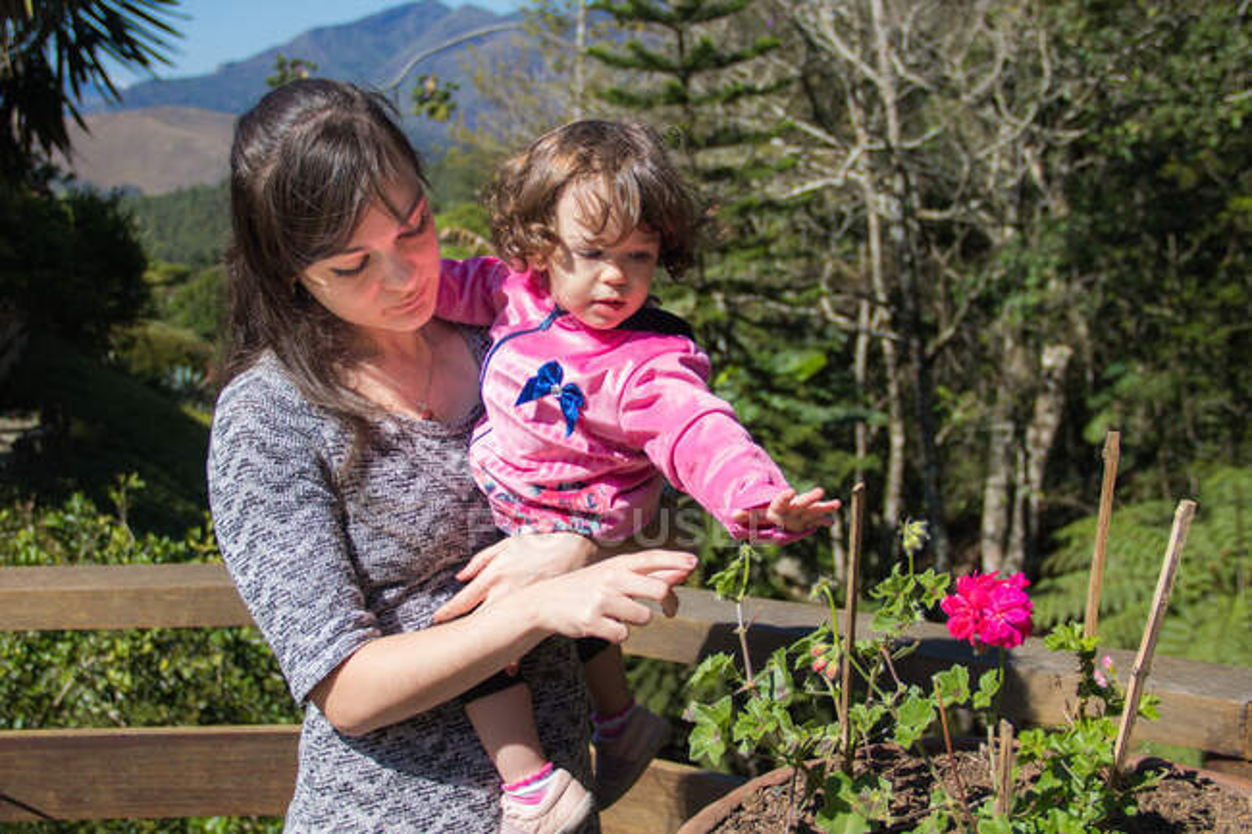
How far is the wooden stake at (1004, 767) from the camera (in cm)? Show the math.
Edge pixels: (1006, 720), (1003, 816)
True span: about 10.0 cm
Span in pixels = sqrt((1006 - 1003)^2 + (816 - 720)^2) = 96 px
Focal length: about 1000 px
Distance from the camera = focal length * true span / span in pixels = 1000 * 10.0 / 96 = 104.2 cm
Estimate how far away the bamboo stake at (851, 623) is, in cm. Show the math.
Edge pixels: (858, 481), (843, 762)
True span: about 29.3 cm
Span in pixels = sqrt((858 - 843)^2 + (762 - 481)^2) = 281 px
Distance from the camera = focal length * true span / span in pixels = 1000 * 29.3 / 281 = 104.3 cm
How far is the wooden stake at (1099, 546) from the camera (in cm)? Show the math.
Edge pixels: (1113, 429), (1090, 635)
True span: about 23.1 cm
Span in pixels = sqrt((1113 - 1090)^2 + (635 - 429)^2) = 207 px
Distance from the camera = focal length * true span / span in pixels = 1000 * 23.1 / 207 = 111.6 cm
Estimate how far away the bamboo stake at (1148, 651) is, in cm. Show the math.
Edge pixels: (1190, 500), (1115, 771)
True span: about 29.5 cm
Span in pixels = sqrt((1190 - 1115)^2 + (771 - 500)^2) = 281 px
Distance from the camera = focal length * true span / span in pixels = 1000 * 29.5 / 281 = 105.0 cm
